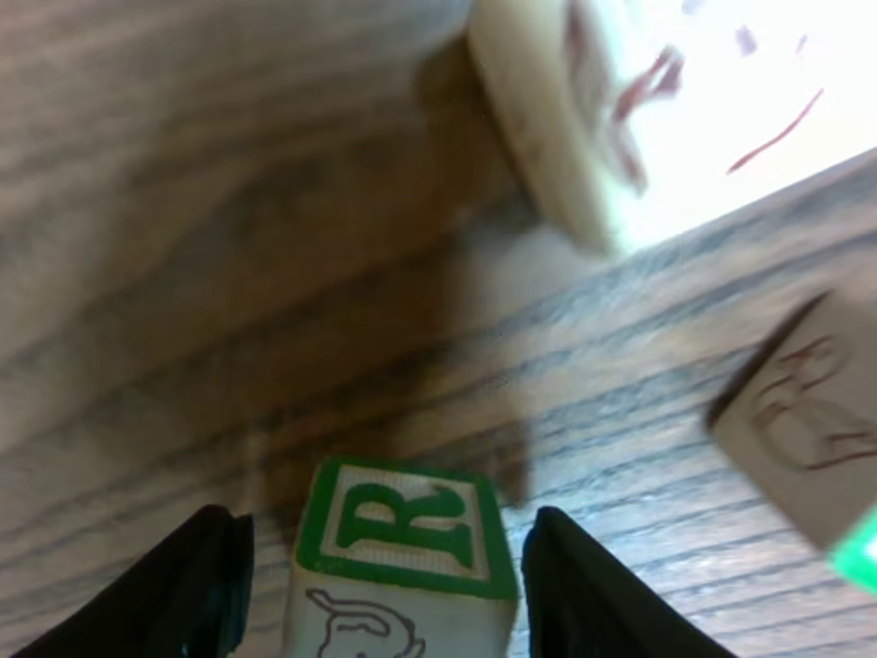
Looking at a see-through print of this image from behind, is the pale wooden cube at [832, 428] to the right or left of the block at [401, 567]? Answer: Left.
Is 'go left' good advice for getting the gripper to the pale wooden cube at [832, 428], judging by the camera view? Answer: No.
